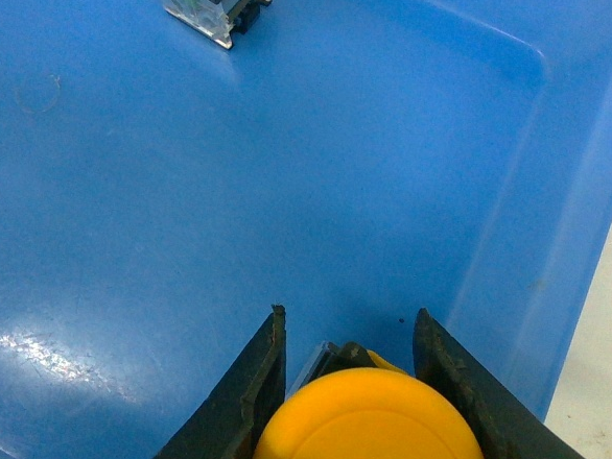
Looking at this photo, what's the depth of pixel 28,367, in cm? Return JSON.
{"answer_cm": 13.3}
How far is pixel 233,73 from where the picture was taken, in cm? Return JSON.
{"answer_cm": 16.0}
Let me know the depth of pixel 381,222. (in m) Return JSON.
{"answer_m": 0.146}
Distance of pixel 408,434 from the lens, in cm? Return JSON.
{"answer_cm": 6.6}
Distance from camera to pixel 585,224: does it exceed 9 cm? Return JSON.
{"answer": true}
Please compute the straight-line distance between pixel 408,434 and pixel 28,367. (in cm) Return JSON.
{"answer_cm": 12.4}
